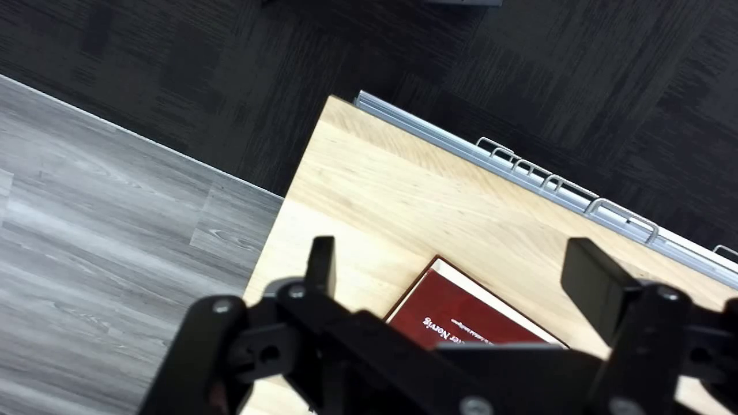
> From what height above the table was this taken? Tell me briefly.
It's 41.7 centimeters up.
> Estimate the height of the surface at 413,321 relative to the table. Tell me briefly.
It's 3.6 centimeters up.
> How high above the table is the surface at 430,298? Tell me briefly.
It's 3.1 centimeters up.
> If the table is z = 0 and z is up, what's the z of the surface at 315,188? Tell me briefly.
Its height is 0.0 centimeters.
